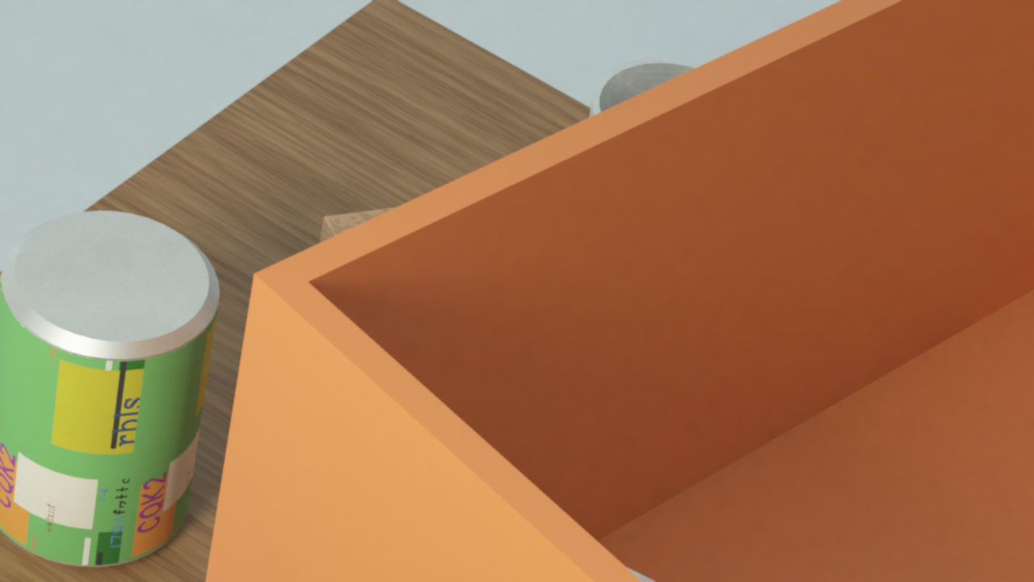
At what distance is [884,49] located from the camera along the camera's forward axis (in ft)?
3.68

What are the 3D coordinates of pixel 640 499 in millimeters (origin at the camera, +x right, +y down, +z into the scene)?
(46, 77, 1202)

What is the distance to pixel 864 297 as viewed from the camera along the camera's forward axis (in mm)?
1234

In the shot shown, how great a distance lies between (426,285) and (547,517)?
128 millimetres

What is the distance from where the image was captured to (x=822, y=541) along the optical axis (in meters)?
1.22

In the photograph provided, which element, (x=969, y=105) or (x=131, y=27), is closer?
(x=969, y=105)

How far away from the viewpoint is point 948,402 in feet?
4.22

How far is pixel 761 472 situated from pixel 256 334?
0.33 m

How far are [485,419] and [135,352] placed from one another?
119mm

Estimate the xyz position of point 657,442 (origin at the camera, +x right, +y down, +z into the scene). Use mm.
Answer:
(52, 55, 1183)

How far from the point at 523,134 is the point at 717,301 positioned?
0.798 ft

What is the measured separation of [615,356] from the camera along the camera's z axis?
1.12 m

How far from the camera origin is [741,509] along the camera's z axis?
1222 millimetres

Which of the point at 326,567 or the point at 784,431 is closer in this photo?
the point at 326,567

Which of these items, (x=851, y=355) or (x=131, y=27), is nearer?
(x=851, y=355)

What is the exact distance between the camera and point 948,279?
1.28 meters

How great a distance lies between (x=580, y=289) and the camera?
1.07m

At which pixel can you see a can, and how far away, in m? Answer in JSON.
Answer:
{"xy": [101, 385], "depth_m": 1.082}
